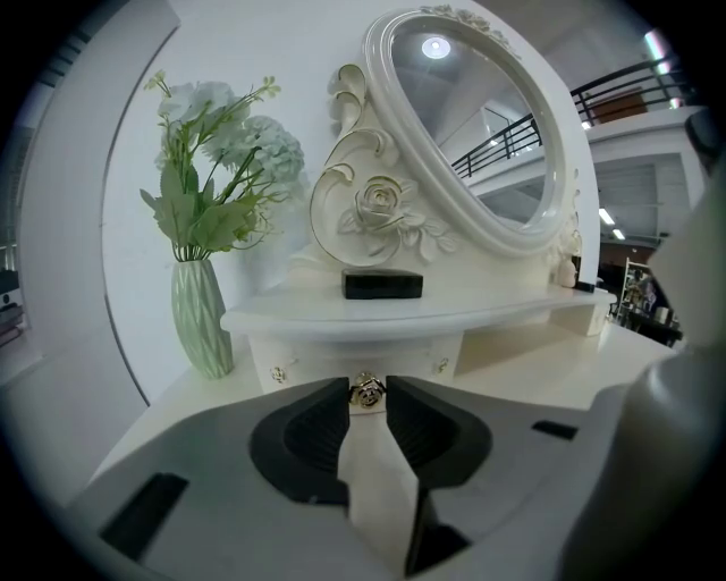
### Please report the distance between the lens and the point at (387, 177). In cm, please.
18.0 centimetres

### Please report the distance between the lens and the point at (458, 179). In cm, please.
19.0 centimetres

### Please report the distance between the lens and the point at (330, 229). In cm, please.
19.6 centimetres

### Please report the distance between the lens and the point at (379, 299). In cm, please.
13.0 centimetres

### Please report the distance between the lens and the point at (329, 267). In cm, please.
20.9 centimetres

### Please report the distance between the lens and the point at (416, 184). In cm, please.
19.7 centimetres

